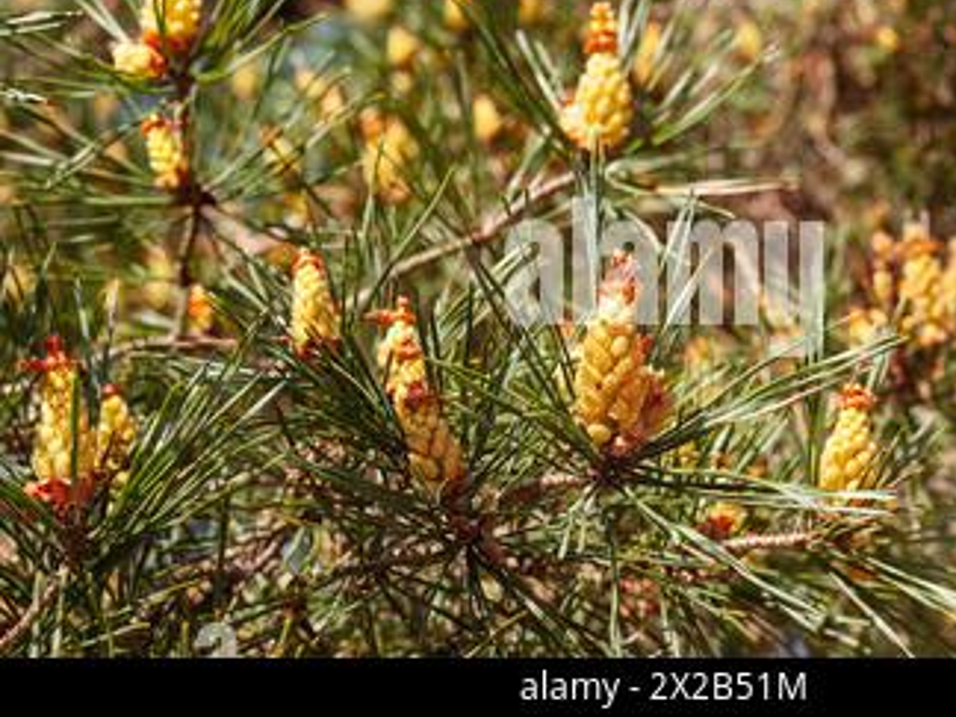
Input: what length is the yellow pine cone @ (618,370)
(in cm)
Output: about 3.9cm
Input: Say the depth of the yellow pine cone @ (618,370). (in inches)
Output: about 16.6in
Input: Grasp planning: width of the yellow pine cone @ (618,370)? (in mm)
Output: about 15mm
